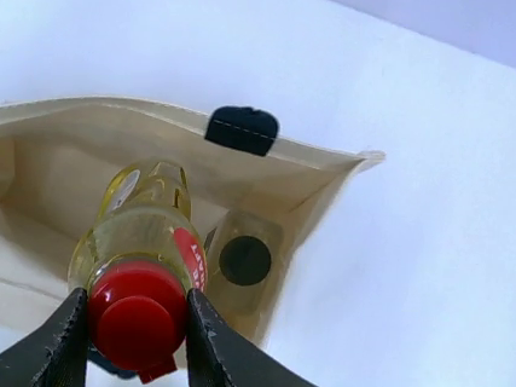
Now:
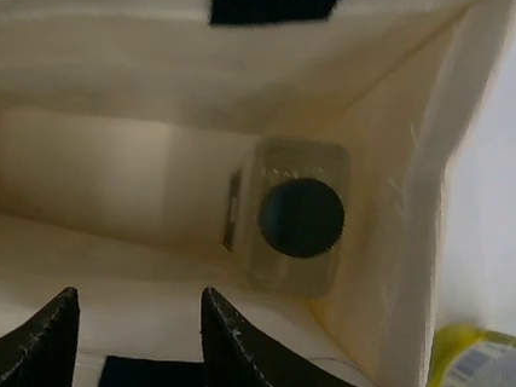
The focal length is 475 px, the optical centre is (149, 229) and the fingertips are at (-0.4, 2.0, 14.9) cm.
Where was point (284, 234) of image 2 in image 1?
[233, 268]
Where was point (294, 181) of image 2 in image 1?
[247, 238]
